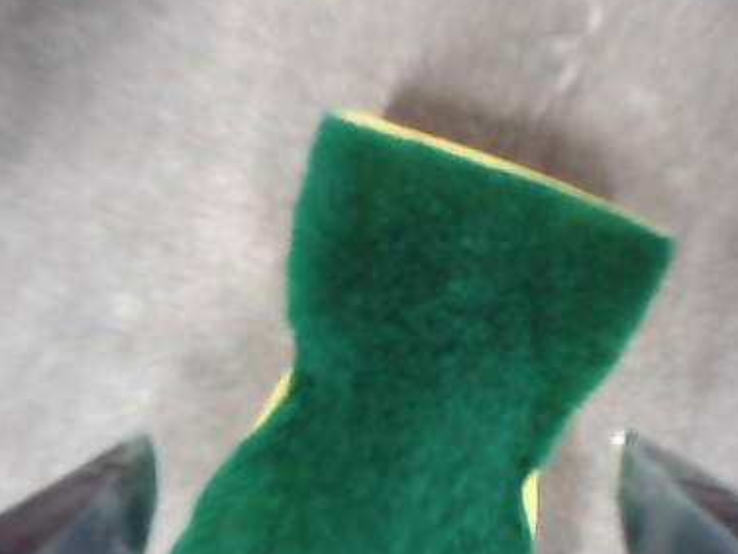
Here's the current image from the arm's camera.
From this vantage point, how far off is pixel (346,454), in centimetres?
Roughly 15.9 centimetres.
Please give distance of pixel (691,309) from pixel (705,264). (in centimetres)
Roughly 1.0 centimetres.
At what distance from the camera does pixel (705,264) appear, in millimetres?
Roughly 180 millimetres.
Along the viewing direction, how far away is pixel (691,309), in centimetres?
Roughly 18.0 centimetres.
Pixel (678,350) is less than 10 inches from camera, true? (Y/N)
Y.
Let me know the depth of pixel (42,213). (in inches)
Roughly 7.9 inches.
